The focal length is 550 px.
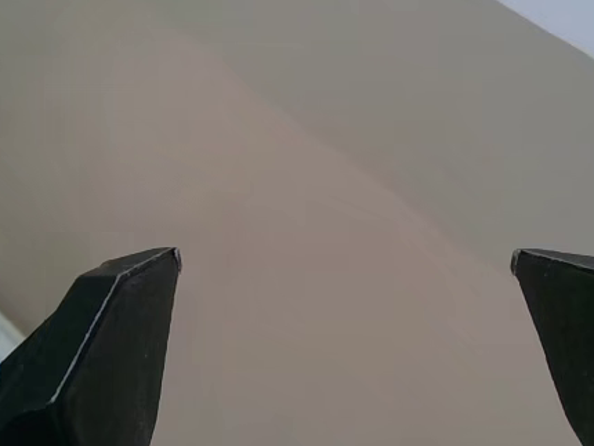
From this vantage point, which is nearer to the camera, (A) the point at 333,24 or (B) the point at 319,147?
(B) the point at 319,147

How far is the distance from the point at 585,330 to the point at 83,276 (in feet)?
0.24

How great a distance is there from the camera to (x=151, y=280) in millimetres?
89

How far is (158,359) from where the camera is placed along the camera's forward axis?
93 millimetres

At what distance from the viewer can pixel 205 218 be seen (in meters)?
0.29

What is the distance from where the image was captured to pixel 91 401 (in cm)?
6.5

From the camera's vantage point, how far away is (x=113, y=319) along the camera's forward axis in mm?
72

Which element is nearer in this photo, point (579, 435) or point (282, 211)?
point (579, 435)

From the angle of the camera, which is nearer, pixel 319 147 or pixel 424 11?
pixel 319 147

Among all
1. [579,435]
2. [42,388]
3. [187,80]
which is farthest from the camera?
[187,80]

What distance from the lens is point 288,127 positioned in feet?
1.15

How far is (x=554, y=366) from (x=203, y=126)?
0.27 meters

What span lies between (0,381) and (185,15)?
37.5 cm

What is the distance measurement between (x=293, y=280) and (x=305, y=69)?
0.596 ft

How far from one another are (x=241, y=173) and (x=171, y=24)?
14.4 cm

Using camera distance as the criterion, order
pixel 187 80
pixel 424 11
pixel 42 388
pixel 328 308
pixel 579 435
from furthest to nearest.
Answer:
pixel 424 11, pixel 187 80, pixel 328 308, pixel 579 435, pixel 42 388

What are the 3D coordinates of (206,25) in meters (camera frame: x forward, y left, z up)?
(0.394, 0.066, 0.144)

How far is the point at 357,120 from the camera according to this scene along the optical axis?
1.229 ft

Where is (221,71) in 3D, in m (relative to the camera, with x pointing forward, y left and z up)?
(0.365, 0.050, 0.102)

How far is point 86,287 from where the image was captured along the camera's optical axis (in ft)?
0.25

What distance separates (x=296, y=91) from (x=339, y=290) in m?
0.16

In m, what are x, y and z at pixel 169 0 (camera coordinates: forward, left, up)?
(0.400, 0.095, 0.165)

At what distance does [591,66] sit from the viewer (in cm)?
54.6
